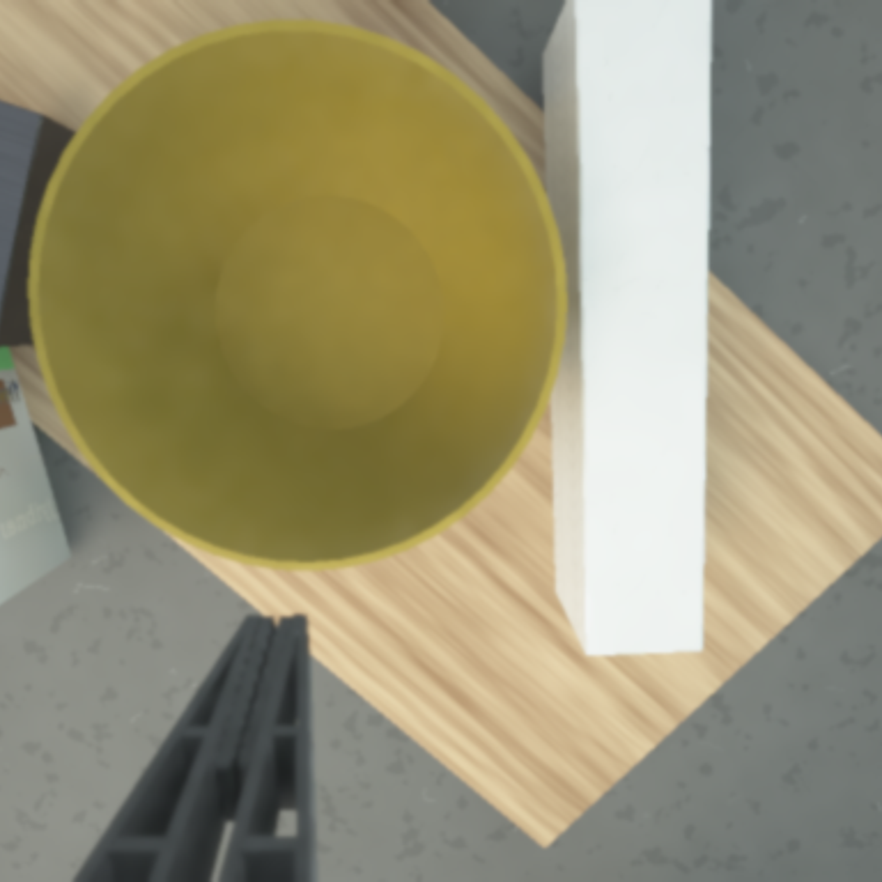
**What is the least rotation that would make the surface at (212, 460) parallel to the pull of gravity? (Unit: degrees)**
27

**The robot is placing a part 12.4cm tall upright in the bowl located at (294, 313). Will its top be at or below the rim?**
no

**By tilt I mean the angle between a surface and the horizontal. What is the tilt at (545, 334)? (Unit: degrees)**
84

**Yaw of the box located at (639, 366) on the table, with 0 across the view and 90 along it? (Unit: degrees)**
87

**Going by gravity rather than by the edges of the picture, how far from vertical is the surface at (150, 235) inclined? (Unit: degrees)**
29

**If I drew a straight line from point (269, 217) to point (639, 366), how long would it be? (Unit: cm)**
14.7

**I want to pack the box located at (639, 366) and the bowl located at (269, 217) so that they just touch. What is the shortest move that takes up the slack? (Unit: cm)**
0.9

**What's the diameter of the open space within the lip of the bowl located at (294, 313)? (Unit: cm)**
15.0

